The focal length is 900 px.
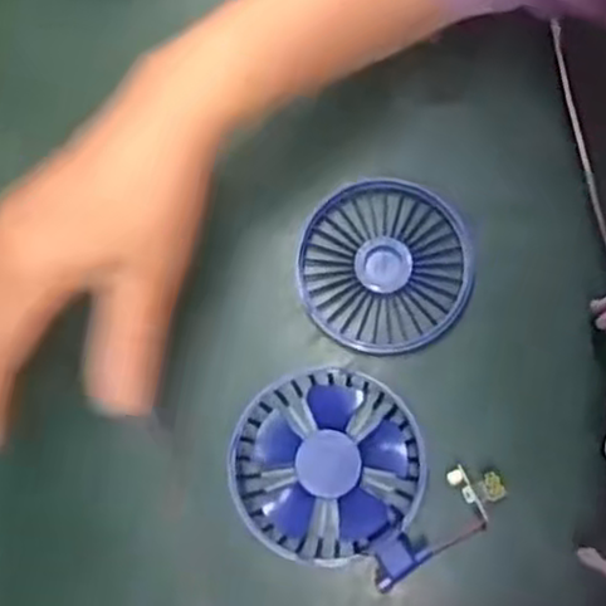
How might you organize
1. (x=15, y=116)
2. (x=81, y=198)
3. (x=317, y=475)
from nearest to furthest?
(x=81, y=198)
(x=317, y=475)
(x=15, y=116)

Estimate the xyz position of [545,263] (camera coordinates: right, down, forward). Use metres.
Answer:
(0.123, -0.020, 0.446)

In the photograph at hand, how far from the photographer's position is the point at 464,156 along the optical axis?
1.528ft

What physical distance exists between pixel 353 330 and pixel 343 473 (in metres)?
0.072

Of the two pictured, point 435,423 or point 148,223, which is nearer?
point 148,223

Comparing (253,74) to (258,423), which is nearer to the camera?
(253,74)

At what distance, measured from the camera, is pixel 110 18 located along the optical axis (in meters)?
0.494

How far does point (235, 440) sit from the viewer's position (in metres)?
0.432

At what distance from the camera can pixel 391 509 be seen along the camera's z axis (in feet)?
1.433

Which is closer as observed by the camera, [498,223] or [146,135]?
[146,135]

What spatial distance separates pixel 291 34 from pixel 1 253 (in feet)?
0.481

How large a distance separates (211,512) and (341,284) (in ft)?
0.434

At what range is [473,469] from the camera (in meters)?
0.441

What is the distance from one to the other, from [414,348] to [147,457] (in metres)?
0.147

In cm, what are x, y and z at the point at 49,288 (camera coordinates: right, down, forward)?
(-9.7, -0.6, 35.7)

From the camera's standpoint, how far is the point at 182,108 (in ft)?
1.195

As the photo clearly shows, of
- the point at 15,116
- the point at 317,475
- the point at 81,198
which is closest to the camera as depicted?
the point at 81,198

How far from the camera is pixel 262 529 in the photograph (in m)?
0.419

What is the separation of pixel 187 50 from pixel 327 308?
0.149 metres

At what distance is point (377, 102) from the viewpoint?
1.592 ft

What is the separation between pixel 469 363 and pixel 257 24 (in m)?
0.194

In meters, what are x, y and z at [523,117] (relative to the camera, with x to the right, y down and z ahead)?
(0.117, -0.099, 0.465)

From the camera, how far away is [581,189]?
0.452 m
